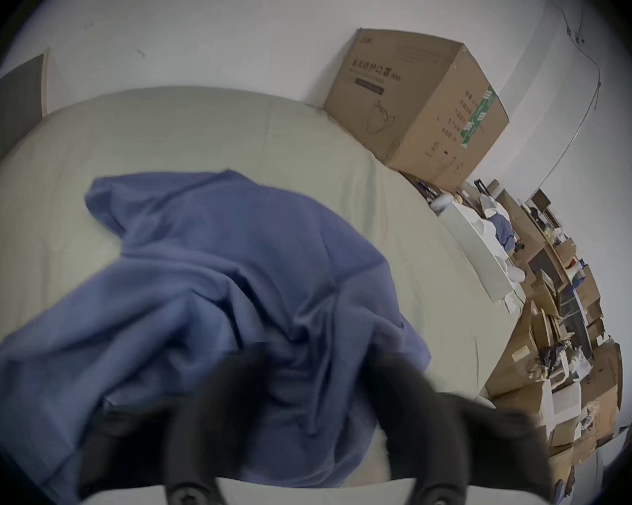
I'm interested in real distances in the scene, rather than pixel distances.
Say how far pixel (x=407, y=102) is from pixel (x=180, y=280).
71.7 cm

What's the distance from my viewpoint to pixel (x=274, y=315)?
14.1 cm

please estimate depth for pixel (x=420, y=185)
62.9 cm

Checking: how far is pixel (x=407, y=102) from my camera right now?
49.3 cm

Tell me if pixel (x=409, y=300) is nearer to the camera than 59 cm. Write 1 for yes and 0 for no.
1

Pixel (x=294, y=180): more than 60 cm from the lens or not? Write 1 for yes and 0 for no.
0

